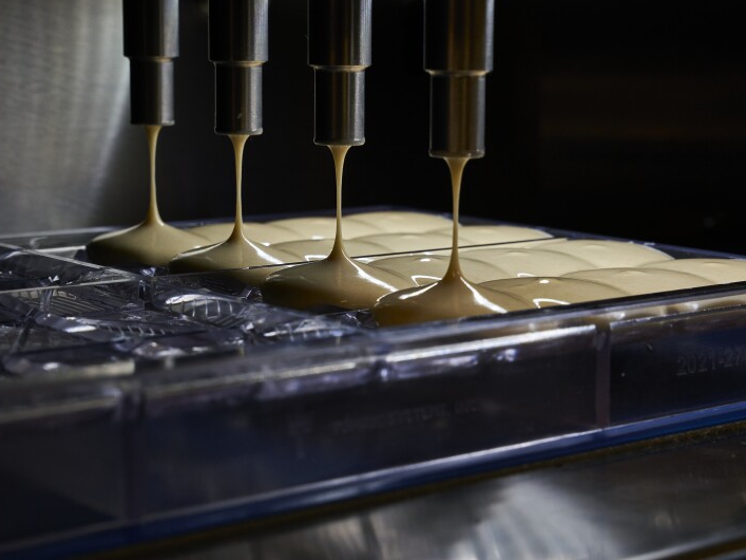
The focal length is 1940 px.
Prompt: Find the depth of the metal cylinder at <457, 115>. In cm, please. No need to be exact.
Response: ~45 cm

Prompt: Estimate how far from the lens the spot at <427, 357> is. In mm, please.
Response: ~423 mm

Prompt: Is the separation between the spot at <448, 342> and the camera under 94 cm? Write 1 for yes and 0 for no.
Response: 1

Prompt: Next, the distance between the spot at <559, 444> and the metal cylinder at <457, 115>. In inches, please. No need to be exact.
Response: ~3 in

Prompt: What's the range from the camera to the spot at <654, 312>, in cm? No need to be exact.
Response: ~46 cm

